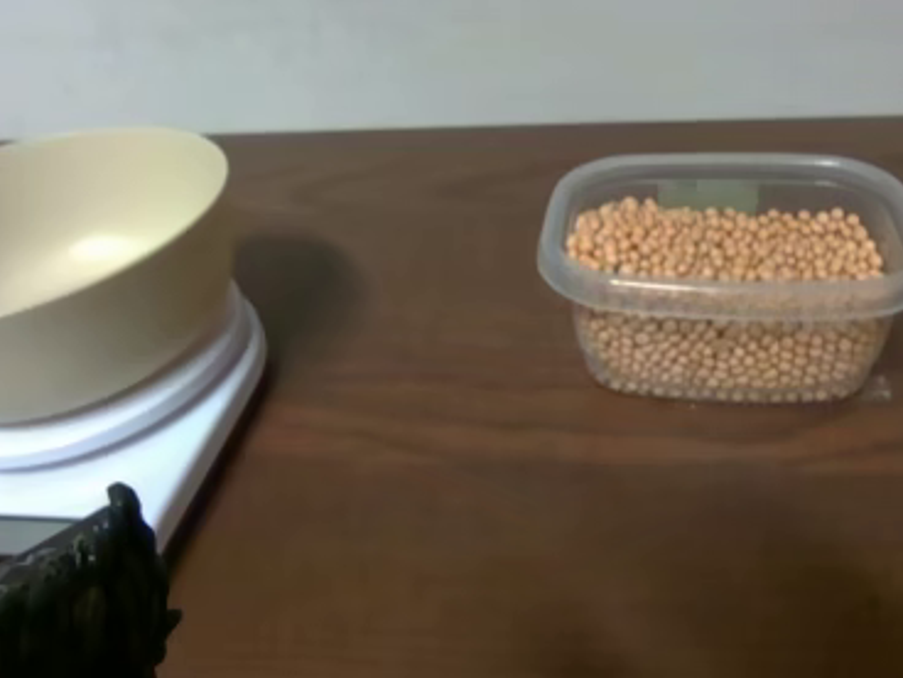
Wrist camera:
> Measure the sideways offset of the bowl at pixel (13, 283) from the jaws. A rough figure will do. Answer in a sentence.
The horizontal offset in the image from the tool tip to the bowl at pixel (13, 283) is 10 in to the left.
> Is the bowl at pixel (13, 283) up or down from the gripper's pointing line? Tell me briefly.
Shift down.
